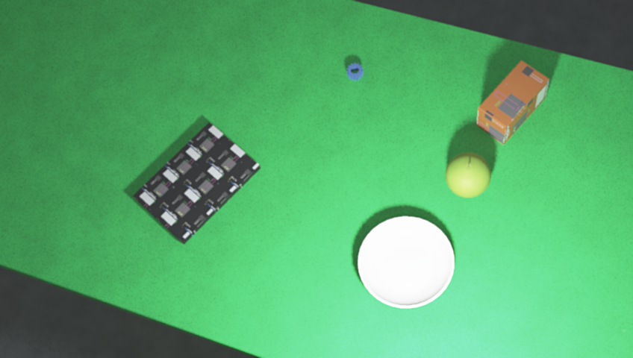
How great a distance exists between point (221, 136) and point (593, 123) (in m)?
0.690

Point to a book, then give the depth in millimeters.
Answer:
(196, 183), 1784 millimeters

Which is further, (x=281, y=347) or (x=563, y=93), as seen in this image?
(x=563, y=93)

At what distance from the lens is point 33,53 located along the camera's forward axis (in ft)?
6.425

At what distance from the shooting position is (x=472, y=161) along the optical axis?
1.674 m

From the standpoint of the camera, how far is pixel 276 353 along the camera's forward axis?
1.656 metres

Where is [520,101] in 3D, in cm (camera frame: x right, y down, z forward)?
(36.3, -13.7, 170.4)

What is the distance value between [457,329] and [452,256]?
12.3 centimetres

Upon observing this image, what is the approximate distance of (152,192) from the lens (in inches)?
70.36

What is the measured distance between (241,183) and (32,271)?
0.419m

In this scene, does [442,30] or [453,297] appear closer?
[453,297]

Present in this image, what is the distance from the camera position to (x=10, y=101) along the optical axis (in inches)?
75.59

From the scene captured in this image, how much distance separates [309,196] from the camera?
1.764 meters

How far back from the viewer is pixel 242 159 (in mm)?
1792

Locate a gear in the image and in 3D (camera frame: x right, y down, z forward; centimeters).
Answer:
(354, 68), at (7.4, -21.4, 184.9)

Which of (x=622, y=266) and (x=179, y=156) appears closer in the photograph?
(x=622, y=266)

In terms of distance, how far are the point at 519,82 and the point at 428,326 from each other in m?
0.466

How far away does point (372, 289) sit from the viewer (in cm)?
164.8

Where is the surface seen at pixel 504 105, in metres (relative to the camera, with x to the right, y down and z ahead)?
(0.334, -0.131, 1.705)
